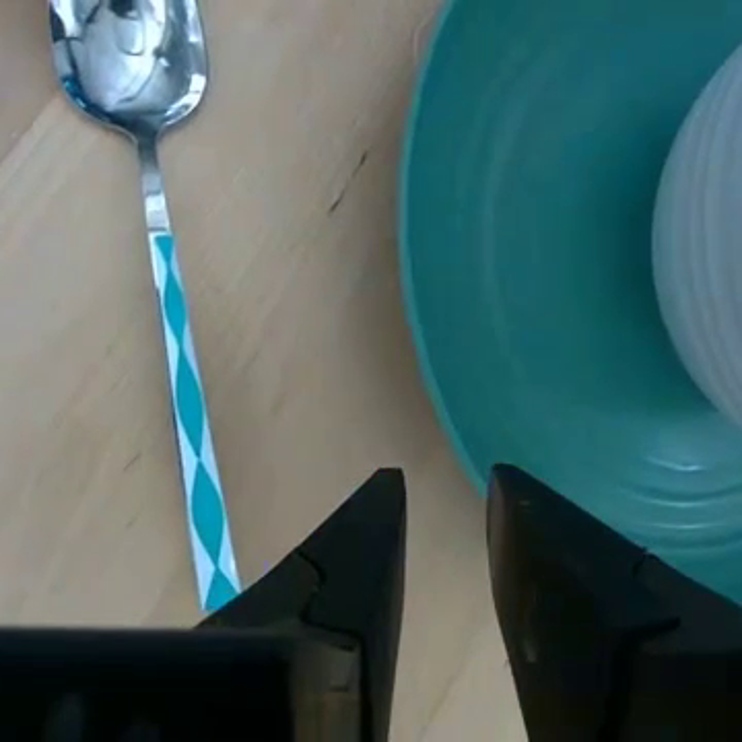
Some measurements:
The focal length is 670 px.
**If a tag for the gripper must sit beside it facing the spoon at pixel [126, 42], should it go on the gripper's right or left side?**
left

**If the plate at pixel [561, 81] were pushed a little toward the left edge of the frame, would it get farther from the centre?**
no

